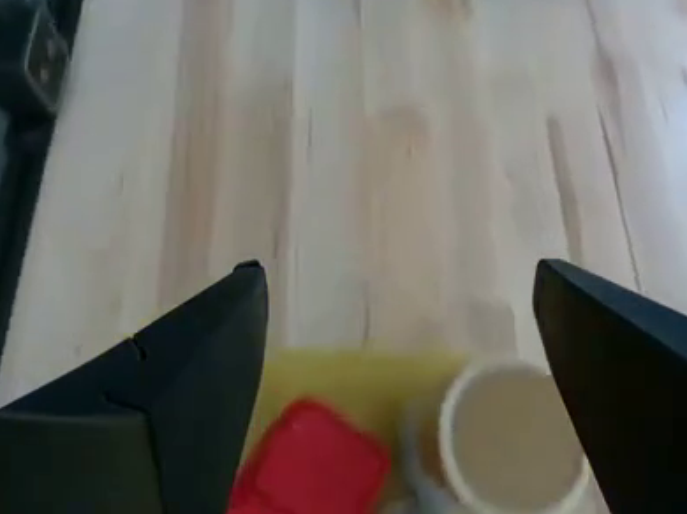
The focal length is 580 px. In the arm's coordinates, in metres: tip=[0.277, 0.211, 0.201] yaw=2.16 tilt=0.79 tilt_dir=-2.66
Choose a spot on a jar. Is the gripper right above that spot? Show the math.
Jar: at (508, 437)
Where the gripper would land: (343, 390)
Gap right in the picture ≈ 0.055 m
Gap up in the picture ≈ -0.022 m
Picture right, in the arm's axes = (cos(yaw), sin(yaw)) = (cos(2.16), sin(2.16)) = (-0.556, 0.831)
Picture up, in the arm's axes = (-sin(yaw), cos(yaw)) = (-0.831, -0.556)
Move = gap right × picture right + gap up × picture up = 0.055 × (-0.556, 0.831) + (-0.022) × (-0.831, -0.556) = (-0.012, 0.058) m
Target = tip + move = (0.277, 0.211) + (-0.012, 0.058) = (0.265, 0.269) m
Distance to move = √((-0.012)² + 0.058²) = 0.059 m
Lined up (within 0.02 m)? 0.059 ≥ 0.02, so no
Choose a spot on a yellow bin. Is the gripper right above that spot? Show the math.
Yellow bin: at (363, 367)
Where the gripper would land: (343, 390)
Gap right in the picture ≈ 0.012 m
Gap up in the picture ≈ 0.013 m
Picture right, in the arm's axes = (cos(yaw), sin(yaw)) = (cos(2.16), sin(2.16)) = (-0.556, 0.831)
Picture up, in the arm's axes = (-sin(yaw), cos(yaw)) = (-0.831, -0.556)
Move = gap right × picture right + gap up × picture up = 0.012 × (-0.556, 0.831) + 0.013 × (-0.831, -0.556) = (-0.017, 0.003) m
Target = tip + move = (0.277, 0.211) + (-0.017, 0.003) = (0.260, 0.214) m
Distance to move = √((-0.017)² + 0.003²) = 0.017 m
Lined up (within 0.02 m)? 0.017 < 0.02, so yes
